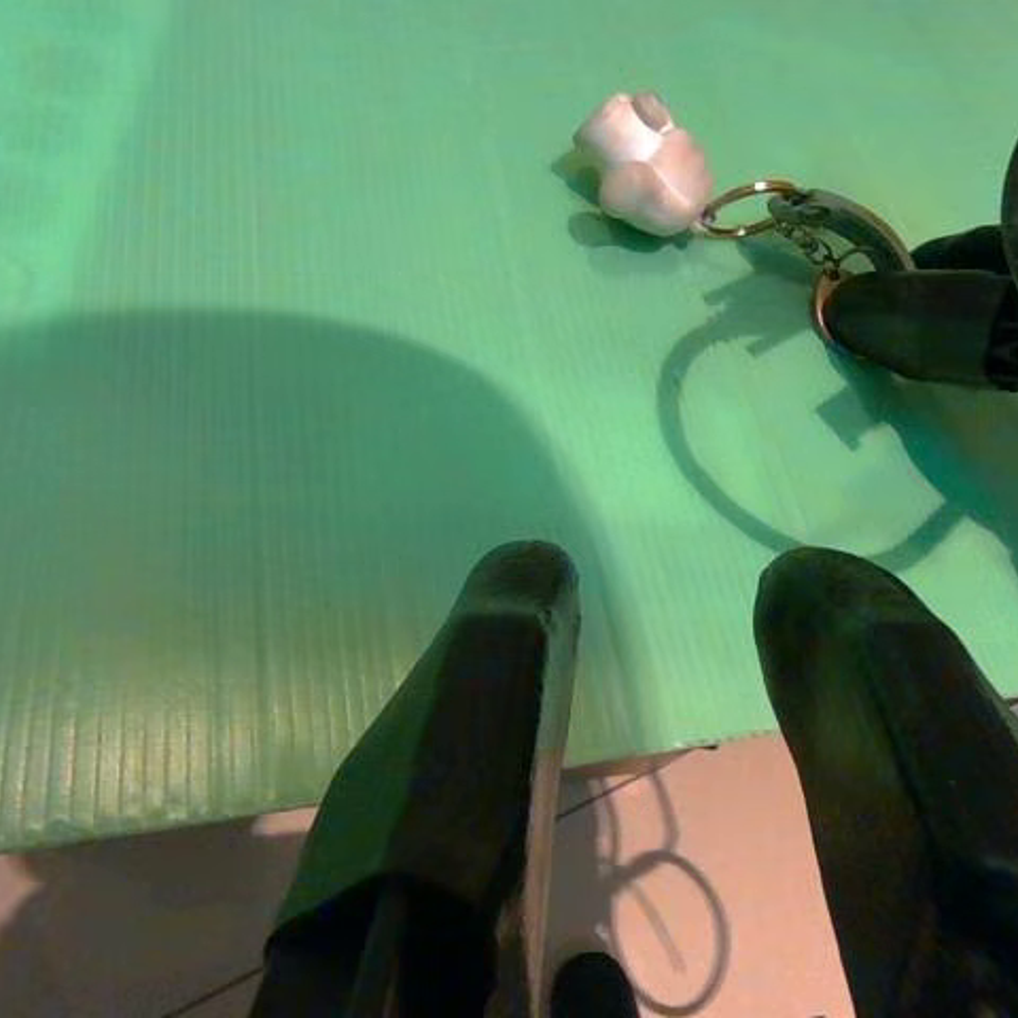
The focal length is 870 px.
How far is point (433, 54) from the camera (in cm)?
24.0
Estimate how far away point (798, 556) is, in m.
0.097
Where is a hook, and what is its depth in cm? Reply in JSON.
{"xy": [641, 162], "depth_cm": 20.2}
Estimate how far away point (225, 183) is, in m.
0.191
